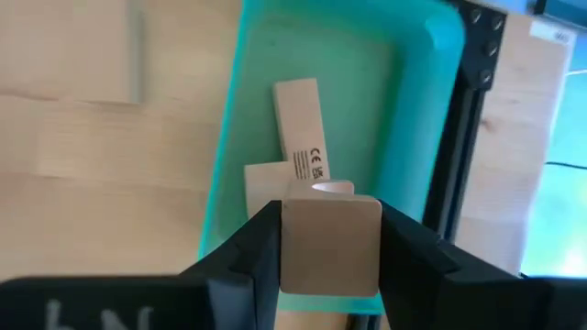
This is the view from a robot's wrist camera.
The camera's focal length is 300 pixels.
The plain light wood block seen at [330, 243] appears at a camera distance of 8.6cm.
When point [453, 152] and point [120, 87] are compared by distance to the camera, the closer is point [120, 87].
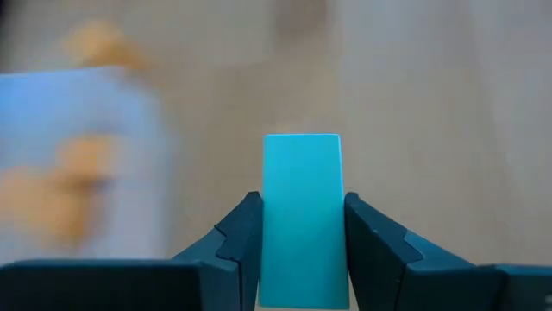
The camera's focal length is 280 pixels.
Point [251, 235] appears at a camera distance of 7.2cm.
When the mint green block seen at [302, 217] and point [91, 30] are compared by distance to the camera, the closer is the mint green block seen at [302, 217].
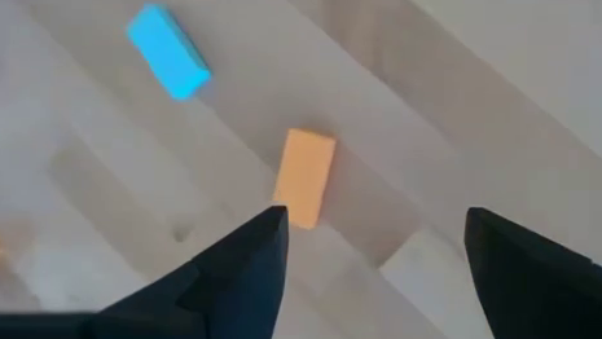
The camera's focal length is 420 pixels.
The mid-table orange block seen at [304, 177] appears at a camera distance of 27.5cm.
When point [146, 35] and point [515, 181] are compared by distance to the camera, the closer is point [515, 181].
